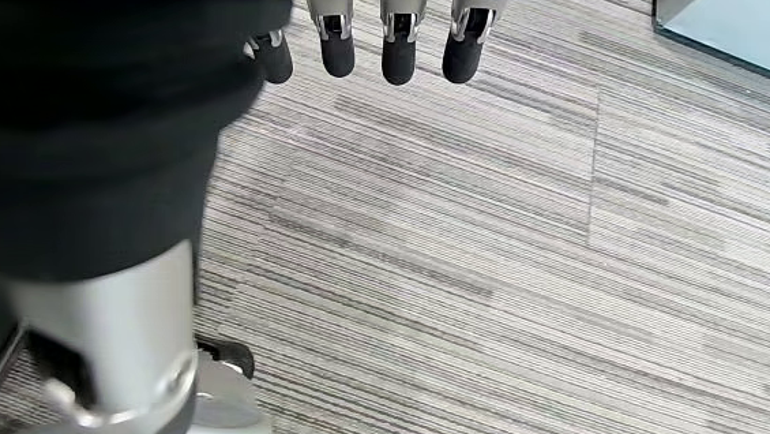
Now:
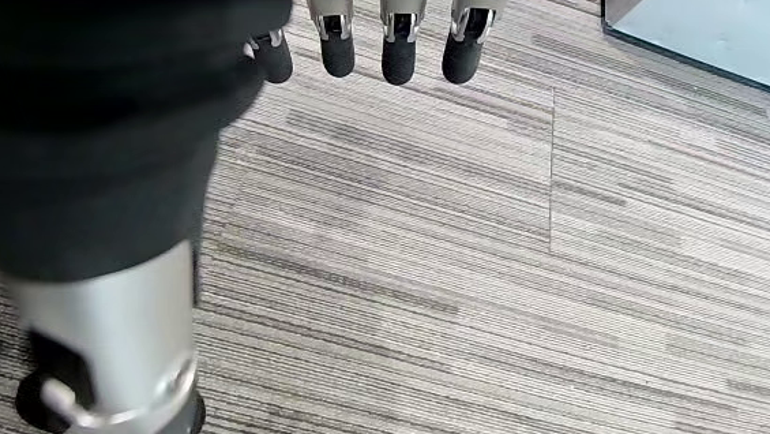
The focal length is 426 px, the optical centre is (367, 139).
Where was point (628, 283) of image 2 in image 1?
[667, 281]
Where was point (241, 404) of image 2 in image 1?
[286, 362]
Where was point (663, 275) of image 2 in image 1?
[703, 276]
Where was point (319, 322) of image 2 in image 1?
[359, 294]
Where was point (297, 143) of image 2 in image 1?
[344, 127]
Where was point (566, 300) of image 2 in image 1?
[601, 294]
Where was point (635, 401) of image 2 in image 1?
[667, 397]
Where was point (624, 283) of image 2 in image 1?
[662, 281]
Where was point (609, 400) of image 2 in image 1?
[641, 393]
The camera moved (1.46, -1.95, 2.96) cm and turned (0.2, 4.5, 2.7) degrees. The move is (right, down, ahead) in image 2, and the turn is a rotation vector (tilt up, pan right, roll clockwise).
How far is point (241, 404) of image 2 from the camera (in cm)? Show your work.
In image 1: (286, 362)
Lens distortion: small
Without the rotation = (286, 362) rotated by (-0.2, -4.5, -2.7) degrees = (261, 372)
Disparity in y = 372 - 404 = -32 px
Pixels from centre = 372 - 139 = 233 px
Depth = (focal length * move down - pixels from centre * move ahead) / disparity = (426 * (-1.95) - 233 * 2.96) / (-32) = (-830.7 - 689.68) / (-32) = -1520.38 / (-32) = 47.5 cm
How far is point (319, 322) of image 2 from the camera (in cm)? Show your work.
In image 1: (359, 294)
Lens distortion: small
Without the rotation = (359, 294) rotated by (-0.2, -4.5, -2.7) degrees = (333, 297)
Disparity in y = 297 - 322 = -25 px
Pixels from centre = 297 - 139 = 158 px
Depth = (focal length * move down - pixels from centre * move ahead) / disparity = (426 * (-1.95) - 158 * 2.96) / (-25) = (-830.7 - 467.68) / (-25) = -1298.38 / (-25) = 51.9 cm
